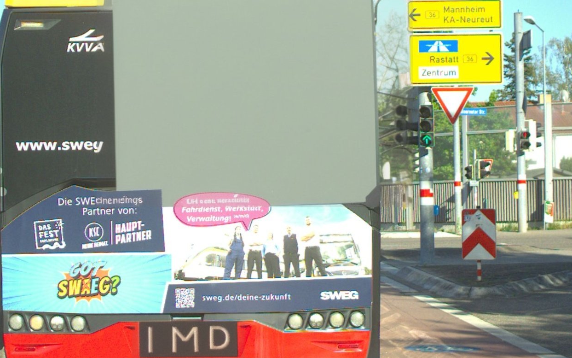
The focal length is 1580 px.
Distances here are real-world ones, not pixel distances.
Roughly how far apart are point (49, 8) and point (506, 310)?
11.7m

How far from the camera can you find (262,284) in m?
10.0

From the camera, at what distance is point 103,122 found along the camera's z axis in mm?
10027

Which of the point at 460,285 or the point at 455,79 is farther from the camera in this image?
the point at 455,79

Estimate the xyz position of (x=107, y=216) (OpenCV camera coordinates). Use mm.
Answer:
(-1140, 239, 10058)

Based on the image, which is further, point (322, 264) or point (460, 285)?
point (460, 285)

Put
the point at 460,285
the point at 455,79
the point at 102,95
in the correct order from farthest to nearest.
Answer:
the point at 455,79 → the point at 460,285 → the point at 102,95

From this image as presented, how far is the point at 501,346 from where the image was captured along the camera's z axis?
16.0 metres

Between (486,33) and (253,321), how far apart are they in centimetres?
2149

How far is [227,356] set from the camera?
10.1 meters

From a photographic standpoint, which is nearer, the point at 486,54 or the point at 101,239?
the point at 101,239

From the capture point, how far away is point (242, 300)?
1005cm

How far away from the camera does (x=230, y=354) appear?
10.1 meters

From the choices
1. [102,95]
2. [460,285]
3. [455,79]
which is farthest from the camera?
[455,79]

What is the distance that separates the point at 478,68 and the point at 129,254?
21.5 m

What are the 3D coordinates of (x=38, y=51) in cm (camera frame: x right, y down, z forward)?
(-157, -80, 1000)

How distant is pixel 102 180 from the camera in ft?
32.9

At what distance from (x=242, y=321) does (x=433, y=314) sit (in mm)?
10091

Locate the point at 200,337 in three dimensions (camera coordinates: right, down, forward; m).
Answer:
(-0.56, 1.02, 10.19)

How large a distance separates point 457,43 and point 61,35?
21402 mm

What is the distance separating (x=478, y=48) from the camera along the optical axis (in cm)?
3081

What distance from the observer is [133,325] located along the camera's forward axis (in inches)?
396

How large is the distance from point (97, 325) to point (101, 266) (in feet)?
1.23
